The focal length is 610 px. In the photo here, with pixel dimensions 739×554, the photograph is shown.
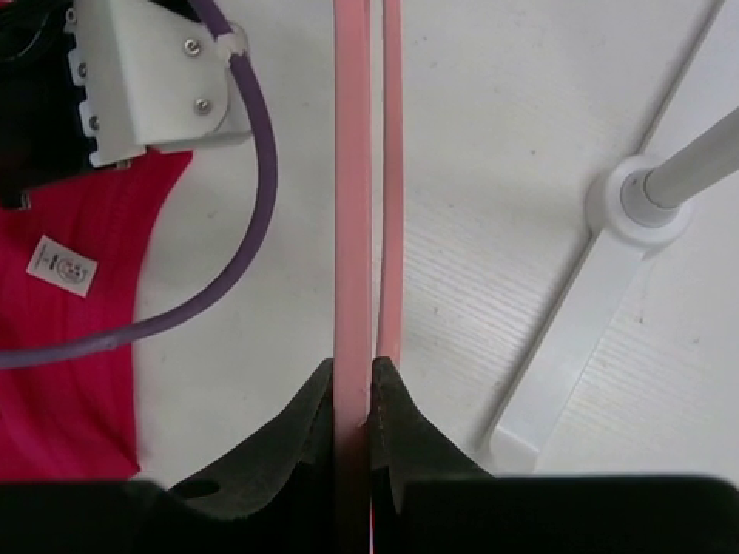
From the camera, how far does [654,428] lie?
0.359 metres

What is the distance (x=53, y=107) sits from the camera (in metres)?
0.244

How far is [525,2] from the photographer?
0.405 metres

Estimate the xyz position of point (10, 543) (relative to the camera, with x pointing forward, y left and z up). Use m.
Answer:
(0.032, 0.019, -0.014)

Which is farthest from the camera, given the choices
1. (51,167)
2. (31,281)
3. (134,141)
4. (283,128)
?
(283,128)

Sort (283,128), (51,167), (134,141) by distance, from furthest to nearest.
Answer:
(283,128) → (51,167) → (134,141)

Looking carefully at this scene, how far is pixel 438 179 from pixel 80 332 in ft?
0.745

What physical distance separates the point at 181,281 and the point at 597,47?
307 millimetres

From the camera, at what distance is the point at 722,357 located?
36.9cm

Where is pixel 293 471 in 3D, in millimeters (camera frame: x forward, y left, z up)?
(80, 10, -25)

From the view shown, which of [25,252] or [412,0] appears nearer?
[25,252]

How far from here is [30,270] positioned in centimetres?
34.3

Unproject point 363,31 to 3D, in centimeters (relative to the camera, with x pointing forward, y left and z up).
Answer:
(13.3, 0.1, 5.3)

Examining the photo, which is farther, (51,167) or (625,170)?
(625,170)

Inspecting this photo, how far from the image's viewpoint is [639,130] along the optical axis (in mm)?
394

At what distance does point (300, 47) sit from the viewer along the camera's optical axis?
39.1 centimetres

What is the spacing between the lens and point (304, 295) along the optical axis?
1.190 ft

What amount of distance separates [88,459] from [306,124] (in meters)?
0.230

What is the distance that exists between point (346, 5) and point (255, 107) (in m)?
0.091

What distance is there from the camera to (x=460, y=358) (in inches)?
14.21

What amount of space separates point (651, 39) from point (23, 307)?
1.395 ft

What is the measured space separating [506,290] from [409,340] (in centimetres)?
6.7

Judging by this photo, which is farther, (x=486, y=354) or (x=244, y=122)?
(x=486, y=354)
